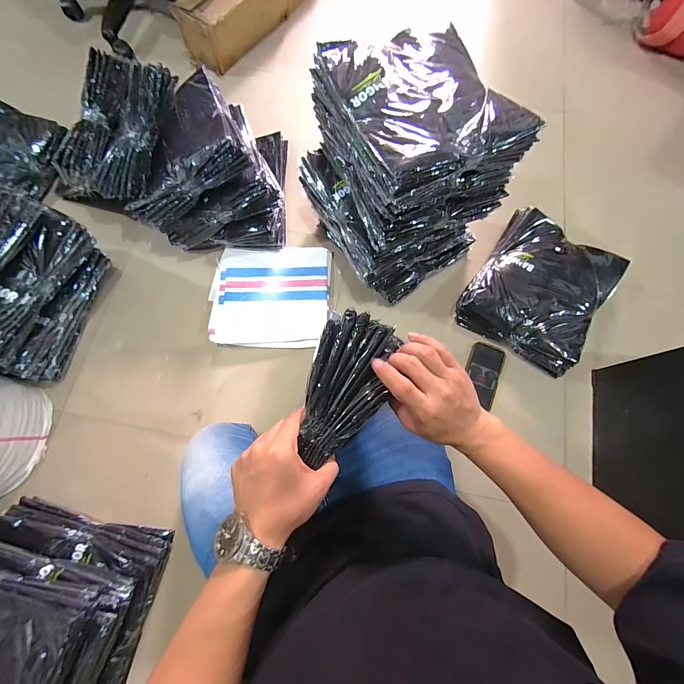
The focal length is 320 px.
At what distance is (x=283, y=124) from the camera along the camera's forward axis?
3.114 feet

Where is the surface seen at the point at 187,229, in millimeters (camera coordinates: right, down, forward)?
(-380, -278, 791)

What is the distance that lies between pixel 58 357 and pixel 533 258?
1.182 m

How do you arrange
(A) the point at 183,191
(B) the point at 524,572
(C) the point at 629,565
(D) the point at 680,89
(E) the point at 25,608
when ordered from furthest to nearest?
(D) the point at 680,89 > (A) the point at 183,191 > (B) the point at 524,572 > (E) the point at 25,608 > (C) the point at 629,565

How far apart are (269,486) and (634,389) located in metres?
0.796

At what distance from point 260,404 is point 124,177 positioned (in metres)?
0.593

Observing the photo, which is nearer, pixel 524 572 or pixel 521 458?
pixel 521 458

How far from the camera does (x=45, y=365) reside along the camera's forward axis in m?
0.735

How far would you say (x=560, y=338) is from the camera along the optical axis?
75.5cm

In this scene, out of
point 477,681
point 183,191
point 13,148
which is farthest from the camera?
point 13,148

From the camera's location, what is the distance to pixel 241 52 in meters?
1.009

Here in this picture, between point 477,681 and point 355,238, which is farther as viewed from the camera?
point 355,238

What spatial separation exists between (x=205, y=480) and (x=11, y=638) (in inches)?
11.92

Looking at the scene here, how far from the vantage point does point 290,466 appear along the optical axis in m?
0.326

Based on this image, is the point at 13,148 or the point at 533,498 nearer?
the point at 533,498

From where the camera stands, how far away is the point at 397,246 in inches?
26.03

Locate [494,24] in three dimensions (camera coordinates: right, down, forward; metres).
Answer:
(0.526, -1.096, 1.109)

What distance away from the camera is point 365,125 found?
0.524 meters

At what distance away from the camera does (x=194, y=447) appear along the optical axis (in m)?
0.629

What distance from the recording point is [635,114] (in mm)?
1048

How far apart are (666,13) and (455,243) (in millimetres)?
1051

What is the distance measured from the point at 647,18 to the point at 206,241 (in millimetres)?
1540

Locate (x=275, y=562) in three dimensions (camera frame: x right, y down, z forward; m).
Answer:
(-0.063, 0.210, 0.305)
